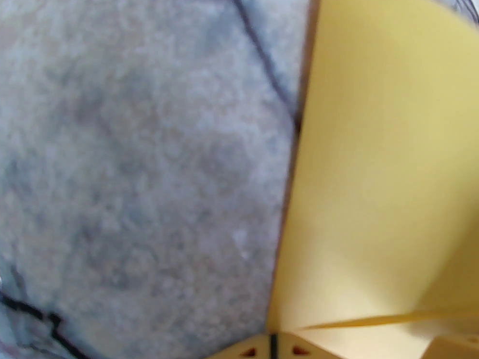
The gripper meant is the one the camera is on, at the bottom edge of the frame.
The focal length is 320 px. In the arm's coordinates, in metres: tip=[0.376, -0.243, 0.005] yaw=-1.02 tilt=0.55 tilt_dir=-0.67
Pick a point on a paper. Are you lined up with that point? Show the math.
Paper: at (403, 216)
Spot straight below the gripper: (255, 335)
Error right in the picture ≈ 0.041 m
Error up in the picture ≈ 0.037 m
Picture right, in the arm's axes = (cos(yaw), sin(yaw)) = (cos(-1.02), sin(-1.02)) = (0.523, -0.852)
Picture up, in the arm's axes = (-sin(yaw), cos(yaw)) = (0.852, 0.523)
Move = error right × picture right + error up × picture up = 0.041 × (0.523, -0.852) + 0.037 × (0.852, 0.523) = (0.053, -0.016) m
New position = tip + move = (0.376, -0.243) + (0.053, -0.016) = (0.429, -0.259) m
Length of the move = √(0.053² + (-0.016)²) = 0.055 m
Lined up (within 0.02 m)? 0.055 ≥ 0.02, so no
